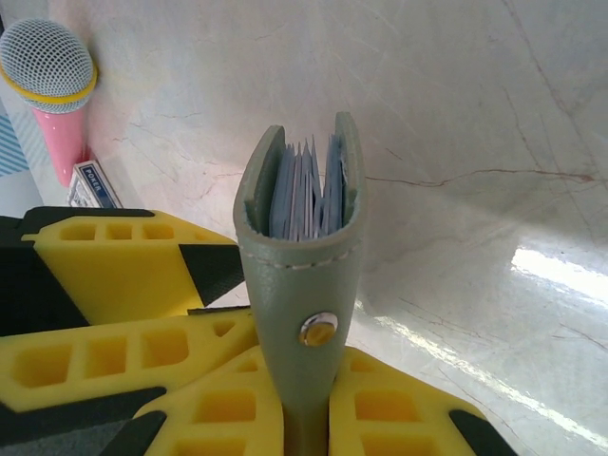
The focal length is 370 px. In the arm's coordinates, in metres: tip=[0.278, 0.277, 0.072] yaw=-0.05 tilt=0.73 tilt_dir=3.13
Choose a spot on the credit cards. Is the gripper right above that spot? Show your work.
Credit cards: pixel (302, 195)
Where the gripper would land: (419, 265)
Error right in the picture ≈ -0.005 m
Error up in the picture ≈ 0.044 m
Picture right, in the arm's axes = (cos(yaw), sin(yaw)) = (cos(-0.05), sin(-0.05)) = (0.999, -0.050)
Picture up, in the arm's axes = (-sin(yaw), cos(yaw)) = (0.050, 0.999)
Move = error right × picture right + error up × picture up = -0.005 × (0.999, -0.050) + 0.044 × (0.050, 0.999) = (-0.003, 0.044) m
New position = tip + move = (0.278, 0.277) + (-0.003, 0.044) = (0.275, 0.321) m
Length of the move = √((-0.003)² + 0.044²) = 0.044 m
Lined up (within 0.02 m)? 0.044 ≥ 0.02, so no
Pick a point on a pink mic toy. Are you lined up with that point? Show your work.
Pink mic toy: pixel (47, 71)
Where the gripper would land: (419, 265)
Error right in the picture ≈ -0.225 m
Error up in the picture ≈ 0.058 m
Picture right, in the arm's axes = (cos(yaw), sin(yaw)) = (cos(-0.05), sin(-0.05)) = (0.999, -0.050)
Picture up, in the arm's axes = (-sin(yaw), cos(yaw)) = (0.050, 0.999)
Move = error right × picture right + error up × picture up = -0.225 × (0.999, -0.050) + 0.058 × (0.050, 0.999) = (-0.222, 0.069) m
New position = tip + move = (0.278, 0.277) + (-0.222, 0.069) = (0.056, 0.346) m
Length of the move = √((-0.222)² + 0.069²) = 0.232 m
Lined up (within 0.02 m)? 0.232 ≥ 0.02, so no
